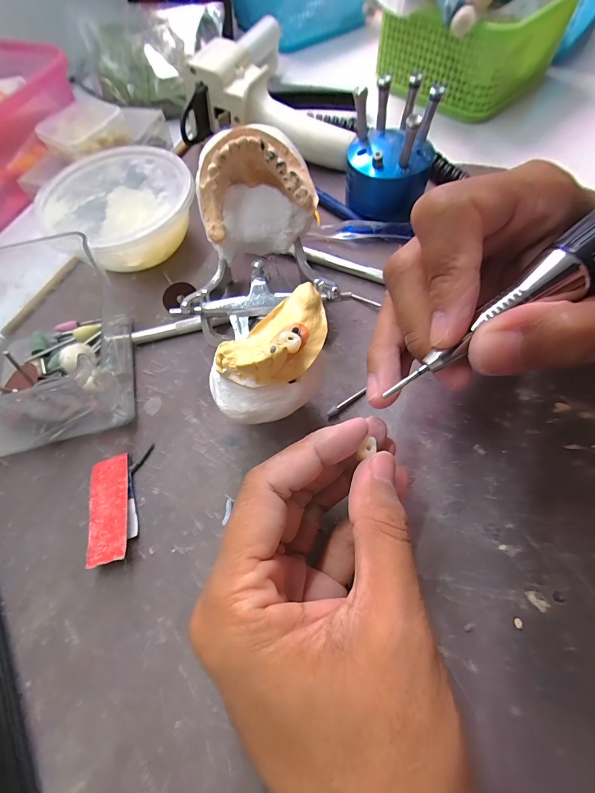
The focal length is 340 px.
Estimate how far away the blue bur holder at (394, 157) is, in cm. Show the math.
Edge pixels: (416, 73), (396, 223)
Actual size ~ 10.6 cm
Apparent size = sqrt((416 - 396)**2 + (223 - 73)**2) = 151 px
Depth = focal length * actual size / apparent size = 340 * 10.6 / 151 = 23.9 cm
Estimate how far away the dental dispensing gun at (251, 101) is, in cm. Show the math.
Edge pixels: (249, 30), (342, 171)
Actual size ~ 14.2 cm
Apparent size = sqrt((342 - 249)**2 + (171 - 30)**2) = 169 px
Depth = focal length * actual size / apparent size = 340 * 14.2 / 169 = 28.6 cm
